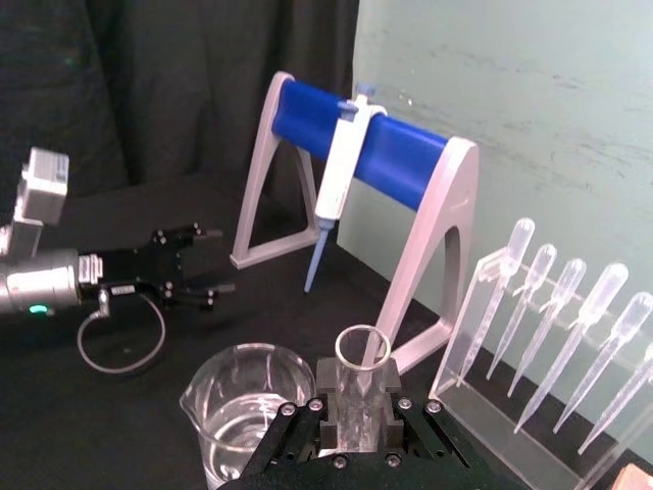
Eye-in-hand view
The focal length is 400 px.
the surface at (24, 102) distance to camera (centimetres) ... 62.5
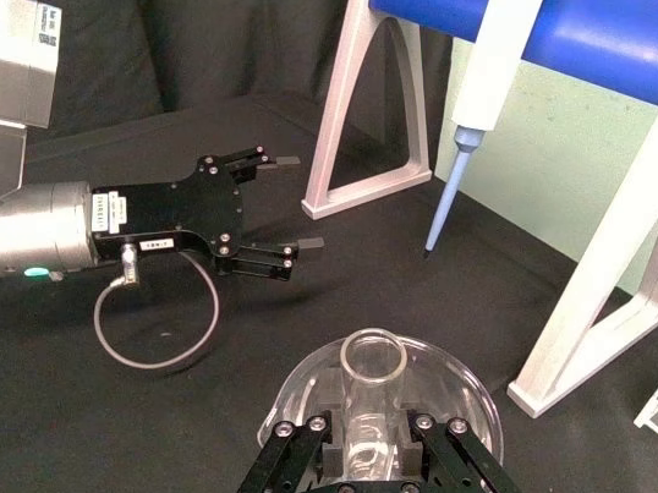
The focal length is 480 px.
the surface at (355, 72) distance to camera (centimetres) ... 44.0
